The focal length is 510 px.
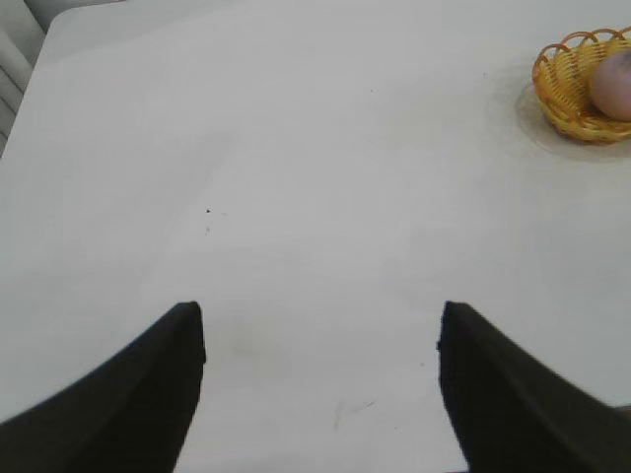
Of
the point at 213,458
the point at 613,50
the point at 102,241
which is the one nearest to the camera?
the point at 213,458

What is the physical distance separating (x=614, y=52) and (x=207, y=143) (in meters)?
0.433

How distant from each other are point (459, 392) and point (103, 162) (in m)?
0.486

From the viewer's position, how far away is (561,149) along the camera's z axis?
493mm

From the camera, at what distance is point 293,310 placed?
16.04 inches

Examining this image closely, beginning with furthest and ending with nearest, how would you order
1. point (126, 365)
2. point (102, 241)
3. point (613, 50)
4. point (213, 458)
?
point (613, 50) > point (102, 241) > point (213, 458) > point (126, 365)

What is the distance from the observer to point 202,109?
55.3 cm

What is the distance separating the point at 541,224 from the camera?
1.456ft

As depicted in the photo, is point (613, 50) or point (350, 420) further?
point (613, 50)

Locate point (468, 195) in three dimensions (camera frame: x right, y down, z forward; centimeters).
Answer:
(13.4, -2.5, 46.6)

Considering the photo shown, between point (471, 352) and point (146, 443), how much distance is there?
0.062 metres

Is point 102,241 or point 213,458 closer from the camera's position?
point 213,458

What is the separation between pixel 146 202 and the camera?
481 mm

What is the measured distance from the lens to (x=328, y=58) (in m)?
0.593

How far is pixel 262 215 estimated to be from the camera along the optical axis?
46.5cm

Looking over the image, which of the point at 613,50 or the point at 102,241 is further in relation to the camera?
the point at 613,50

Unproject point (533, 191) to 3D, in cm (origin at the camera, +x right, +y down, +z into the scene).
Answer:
(19.3, -2.9, 46.5)

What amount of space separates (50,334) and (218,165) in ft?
0.684

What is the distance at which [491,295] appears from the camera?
406mm

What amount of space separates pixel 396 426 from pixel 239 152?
0.298 meters

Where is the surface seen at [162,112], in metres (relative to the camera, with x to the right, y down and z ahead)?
(-0.172, -0.120, 0.553)

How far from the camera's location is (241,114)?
545 mm

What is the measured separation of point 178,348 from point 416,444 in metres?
0.287
